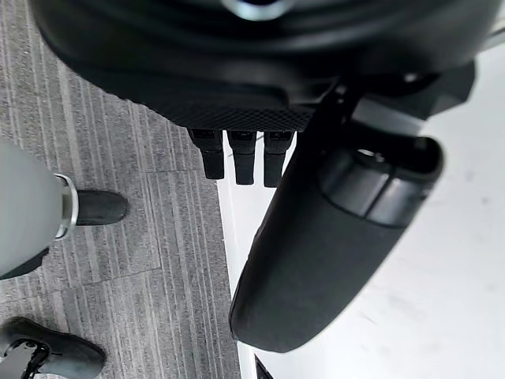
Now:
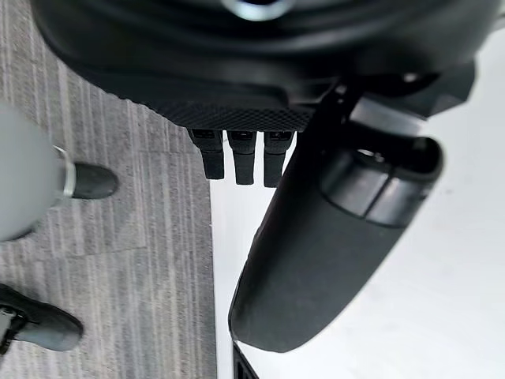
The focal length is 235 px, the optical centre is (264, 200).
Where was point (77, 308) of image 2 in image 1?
[97, 335]
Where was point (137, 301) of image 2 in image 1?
[156, 323]
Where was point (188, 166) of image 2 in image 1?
[195, 182]
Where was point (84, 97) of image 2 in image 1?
[90, 124]
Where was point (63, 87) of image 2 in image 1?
[68, 116]
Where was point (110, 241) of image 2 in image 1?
[125, 264]
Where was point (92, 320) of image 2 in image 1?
[113, 347]
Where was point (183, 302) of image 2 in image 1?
[202, 321]
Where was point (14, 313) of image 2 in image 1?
[35, 346]
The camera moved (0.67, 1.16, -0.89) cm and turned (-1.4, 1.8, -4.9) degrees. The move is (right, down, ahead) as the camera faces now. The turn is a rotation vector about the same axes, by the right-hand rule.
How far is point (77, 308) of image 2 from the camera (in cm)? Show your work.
In image 1: (97, 335)
Lens distortion: small
Without the rotation = (97, 335) rotated by (1.4, -1.8, 4.9) degrees = (77, 315)
Shift in y = 315 − 308 = 7 px, too small to triangulate
Estimated depth ≈ 49.2 cm
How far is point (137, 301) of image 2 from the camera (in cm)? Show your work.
In image 1: (156, 323)
Lens distortion: small
Without the rotation = (156, 323) rotated by (1.4, -1.8, 4.9) degrees = (138, 308)
Shift in y = 308 − 301 = 7 px, too small to triangulate
Estimated depth ≈ 54.2 cm
